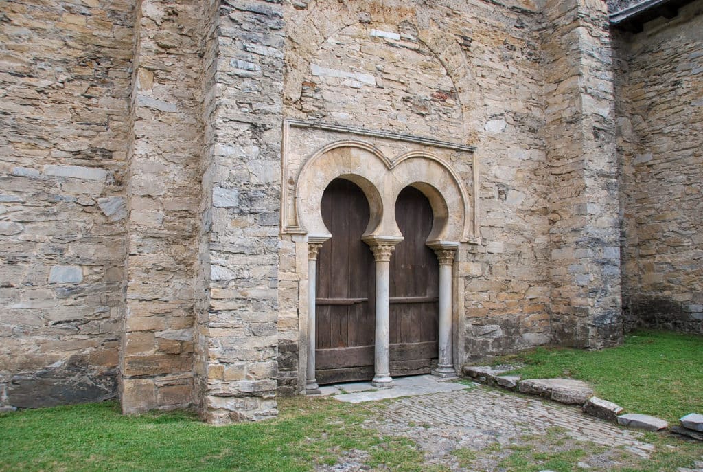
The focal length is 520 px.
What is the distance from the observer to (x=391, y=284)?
23.5 feet

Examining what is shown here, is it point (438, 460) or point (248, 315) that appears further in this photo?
point (248, 315)

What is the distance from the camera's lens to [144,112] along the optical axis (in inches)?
215

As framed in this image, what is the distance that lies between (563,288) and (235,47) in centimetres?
586

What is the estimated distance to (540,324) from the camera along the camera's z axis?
26.5 feet

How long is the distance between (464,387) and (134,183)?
15.0 ft

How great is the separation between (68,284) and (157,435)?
75.0 inches

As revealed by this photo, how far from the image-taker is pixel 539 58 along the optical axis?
8.55 m

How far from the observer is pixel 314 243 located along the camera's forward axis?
627cm

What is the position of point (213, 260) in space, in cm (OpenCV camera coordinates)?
(-133, 24, 506)

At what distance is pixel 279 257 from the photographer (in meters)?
6.05

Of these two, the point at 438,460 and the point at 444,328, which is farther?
the point at 444,328

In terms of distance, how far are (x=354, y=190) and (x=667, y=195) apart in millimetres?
5726

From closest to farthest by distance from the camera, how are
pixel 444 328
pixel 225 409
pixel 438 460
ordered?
pixel 438 460
pixel 225 409
pixel 444 328

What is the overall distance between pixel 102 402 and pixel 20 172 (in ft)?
8.11

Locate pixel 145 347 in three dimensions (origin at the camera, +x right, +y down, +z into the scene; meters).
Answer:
(-2.06, 1.12, 5.26)

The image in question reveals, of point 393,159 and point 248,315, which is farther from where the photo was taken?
point 393,159

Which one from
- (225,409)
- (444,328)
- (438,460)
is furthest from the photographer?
(444,328)

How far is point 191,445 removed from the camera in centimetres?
430

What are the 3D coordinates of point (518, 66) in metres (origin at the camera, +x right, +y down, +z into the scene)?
(2.63, -2.66, 8.26)

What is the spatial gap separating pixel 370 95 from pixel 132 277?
3689 millimetres

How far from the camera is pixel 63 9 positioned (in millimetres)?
5574

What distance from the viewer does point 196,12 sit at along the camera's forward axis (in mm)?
5789
